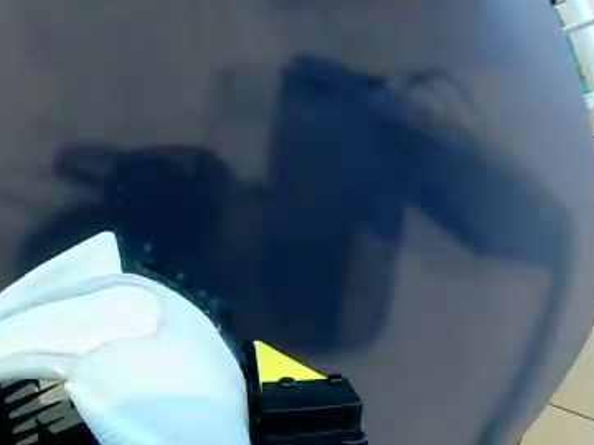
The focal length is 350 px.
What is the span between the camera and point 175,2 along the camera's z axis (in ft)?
0.54

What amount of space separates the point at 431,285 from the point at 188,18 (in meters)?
0.24

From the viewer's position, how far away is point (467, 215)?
0.26 metres

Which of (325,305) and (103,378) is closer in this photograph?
(103,378)

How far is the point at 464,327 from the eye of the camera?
0.27m

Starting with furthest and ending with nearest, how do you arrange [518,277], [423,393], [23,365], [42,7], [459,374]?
[518,277], [459,374], [423,393], [42,7], [23,365]

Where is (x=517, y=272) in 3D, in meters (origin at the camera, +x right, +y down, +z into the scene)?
(0.233, 0.051, 0.308)

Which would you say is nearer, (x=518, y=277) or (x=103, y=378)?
(x=103, y=378)

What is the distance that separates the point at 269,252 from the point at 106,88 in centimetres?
12.5

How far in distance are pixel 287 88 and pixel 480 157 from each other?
18.9 cm

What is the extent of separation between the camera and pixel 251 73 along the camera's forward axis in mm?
184

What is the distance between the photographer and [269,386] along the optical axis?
0.09 metres

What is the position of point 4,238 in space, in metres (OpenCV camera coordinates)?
(-0.144, 0.009, 0.127)

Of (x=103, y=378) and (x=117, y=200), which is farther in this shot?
(x=117, y=200)

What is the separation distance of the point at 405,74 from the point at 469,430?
349 mm

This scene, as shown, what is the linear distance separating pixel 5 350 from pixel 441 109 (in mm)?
296

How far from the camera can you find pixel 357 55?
0.22m

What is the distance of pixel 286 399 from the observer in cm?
8.3

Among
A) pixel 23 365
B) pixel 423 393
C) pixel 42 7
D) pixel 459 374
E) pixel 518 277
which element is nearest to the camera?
pixel 23 365

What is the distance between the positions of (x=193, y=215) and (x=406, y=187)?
0.473 feet

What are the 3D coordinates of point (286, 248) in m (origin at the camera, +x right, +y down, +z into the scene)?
(-0.006, 0.014, 0.194)

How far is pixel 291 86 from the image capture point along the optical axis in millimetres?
195

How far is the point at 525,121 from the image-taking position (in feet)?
1.06
